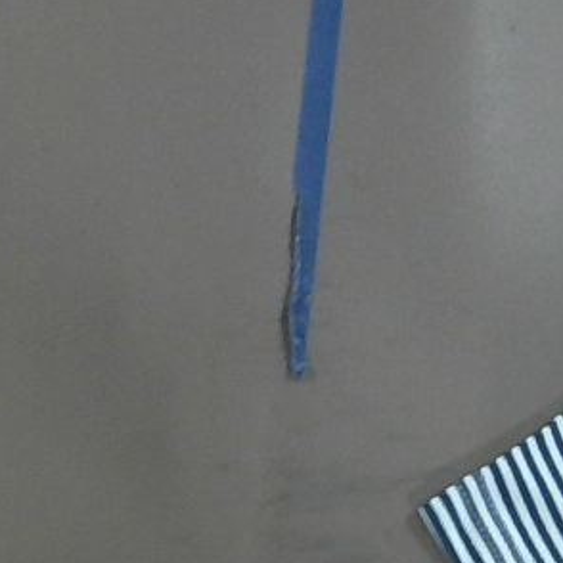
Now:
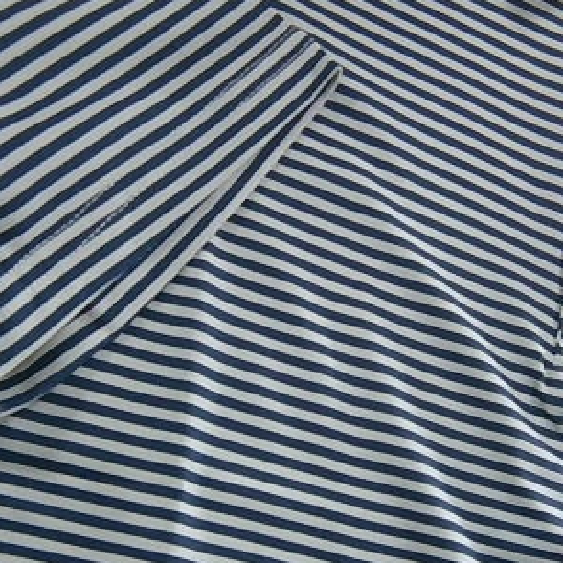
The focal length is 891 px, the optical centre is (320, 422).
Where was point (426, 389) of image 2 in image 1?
out of view
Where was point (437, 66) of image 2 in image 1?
out of view
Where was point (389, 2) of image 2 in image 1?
out of view
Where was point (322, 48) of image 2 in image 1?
out of view
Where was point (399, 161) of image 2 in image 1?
out of view
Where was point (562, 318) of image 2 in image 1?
out of view
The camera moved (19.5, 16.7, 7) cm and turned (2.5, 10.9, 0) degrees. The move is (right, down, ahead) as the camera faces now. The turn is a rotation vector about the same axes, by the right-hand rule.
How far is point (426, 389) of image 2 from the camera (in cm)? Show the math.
In image 1: out of view, so can't triangulate
Depth ~ 29.2 cm
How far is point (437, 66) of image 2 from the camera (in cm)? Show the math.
In image 1: out of view, so can't triangulate
Depth ~ 31.1 cm
